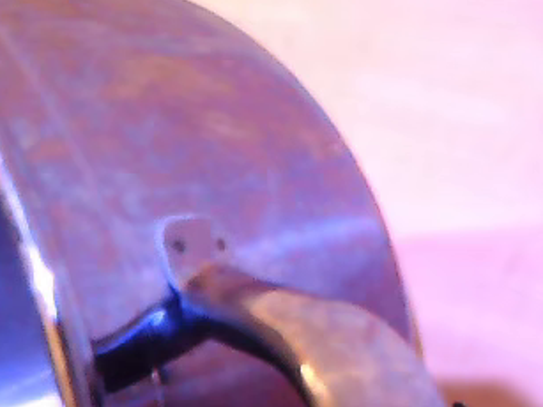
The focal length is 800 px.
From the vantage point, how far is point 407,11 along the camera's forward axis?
41.8 cm

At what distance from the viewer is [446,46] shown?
40.0cm

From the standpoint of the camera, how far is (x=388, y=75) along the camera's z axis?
40.0 cm

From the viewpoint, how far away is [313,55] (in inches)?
16.58
